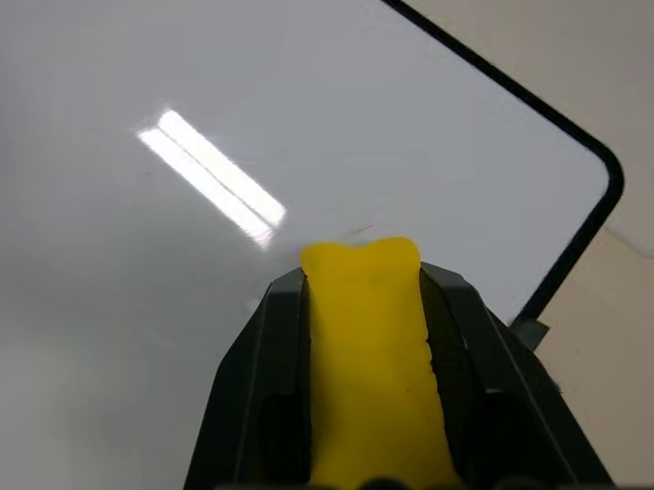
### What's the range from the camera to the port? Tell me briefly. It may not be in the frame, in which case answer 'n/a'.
n/a

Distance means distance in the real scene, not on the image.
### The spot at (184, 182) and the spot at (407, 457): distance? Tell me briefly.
Best guess: 4 in.

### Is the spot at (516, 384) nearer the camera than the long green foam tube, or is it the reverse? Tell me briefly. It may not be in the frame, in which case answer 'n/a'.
n/a

